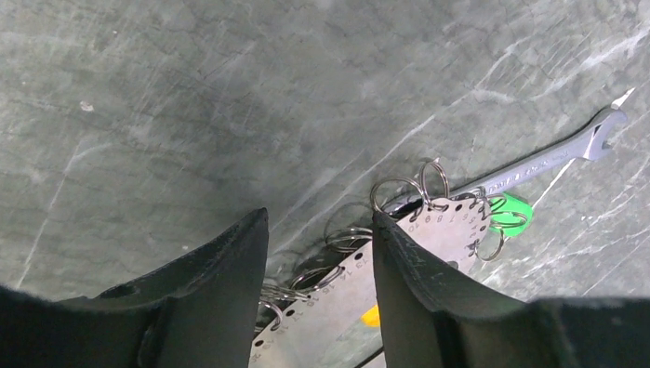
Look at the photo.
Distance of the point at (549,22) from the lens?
17.1 centimeters
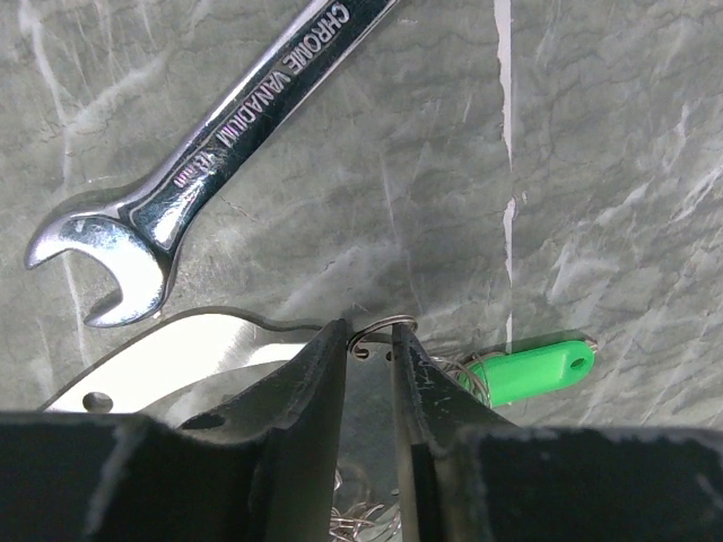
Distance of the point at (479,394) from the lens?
16.7 centimeters
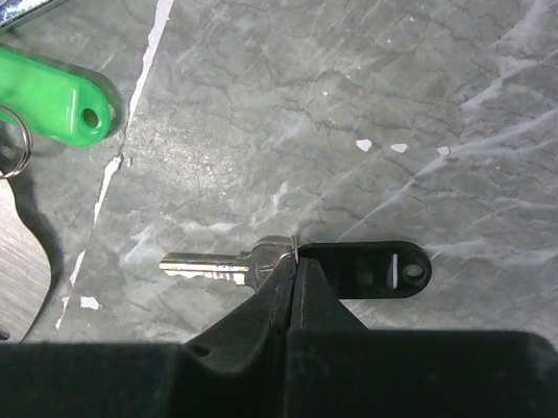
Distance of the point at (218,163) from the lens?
14.8 centimeters
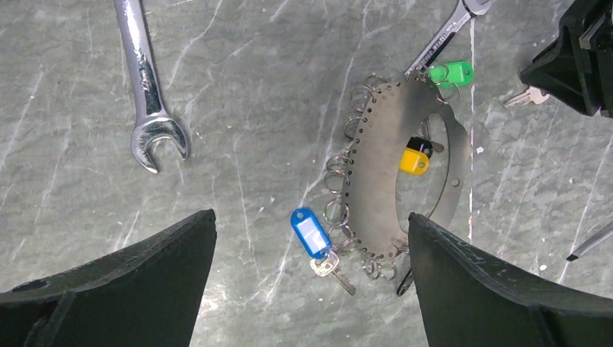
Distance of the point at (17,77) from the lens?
30.0 centimeters
